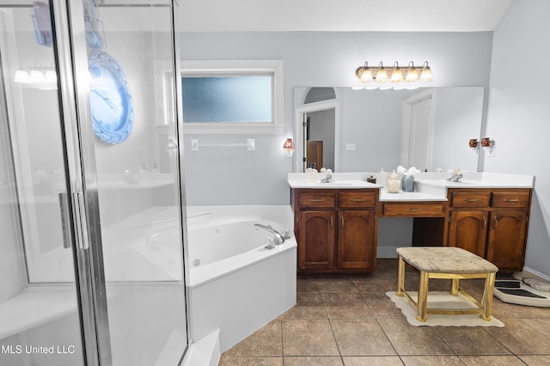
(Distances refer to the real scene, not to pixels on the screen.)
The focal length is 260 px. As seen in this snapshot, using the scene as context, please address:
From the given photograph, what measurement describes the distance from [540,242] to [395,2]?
8.29 feet

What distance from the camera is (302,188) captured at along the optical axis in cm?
225

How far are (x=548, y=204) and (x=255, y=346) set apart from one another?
268 centimetres

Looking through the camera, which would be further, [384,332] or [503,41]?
[503,41]

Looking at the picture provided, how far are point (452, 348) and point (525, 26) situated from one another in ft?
9.18

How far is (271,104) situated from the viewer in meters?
2.68

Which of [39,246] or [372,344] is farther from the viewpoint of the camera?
[372,344]

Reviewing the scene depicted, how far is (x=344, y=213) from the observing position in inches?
89.8

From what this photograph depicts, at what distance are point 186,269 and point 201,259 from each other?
3.58 feet

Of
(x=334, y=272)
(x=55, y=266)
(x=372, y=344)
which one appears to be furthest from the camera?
(x=334, y=272)

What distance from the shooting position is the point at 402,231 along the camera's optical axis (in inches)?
113

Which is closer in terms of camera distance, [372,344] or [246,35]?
[372,344]

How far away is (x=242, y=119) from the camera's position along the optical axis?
2.68 metres

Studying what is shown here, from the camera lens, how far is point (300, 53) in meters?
2.63

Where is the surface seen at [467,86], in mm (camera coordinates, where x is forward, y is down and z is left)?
(2723, -1026, -2048)

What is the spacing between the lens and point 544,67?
2180mm

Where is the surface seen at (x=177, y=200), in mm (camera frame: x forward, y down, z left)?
(1270, 87, 483)

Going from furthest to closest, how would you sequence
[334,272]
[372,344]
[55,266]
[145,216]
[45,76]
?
[334,272] → [372,344] → [145,216] → [55,266] → [45,76]

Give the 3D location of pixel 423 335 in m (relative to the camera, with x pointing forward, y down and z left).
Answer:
(1.64, 0.97, -0.95)

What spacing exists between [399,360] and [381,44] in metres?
2.74

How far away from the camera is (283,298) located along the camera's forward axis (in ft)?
6.17

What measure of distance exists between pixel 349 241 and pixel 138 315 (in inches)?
70.9

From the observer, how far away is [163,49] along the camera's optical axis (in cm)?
117
